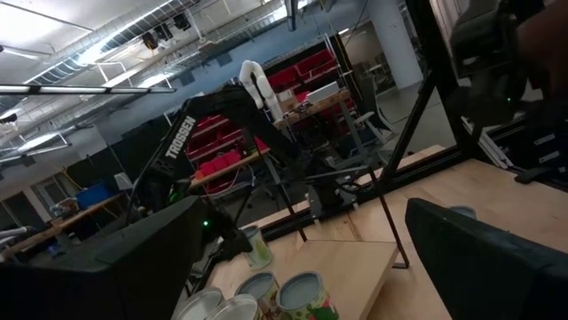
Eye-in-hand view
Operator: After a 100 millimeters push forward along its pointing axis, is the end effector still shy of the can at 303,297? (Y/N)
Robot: Y
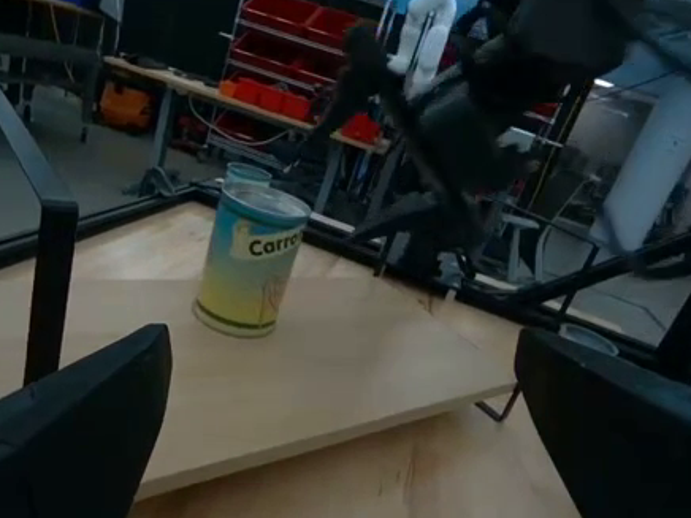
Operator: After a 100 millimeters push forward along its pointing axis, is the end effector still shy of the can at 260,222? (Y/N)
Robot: Y
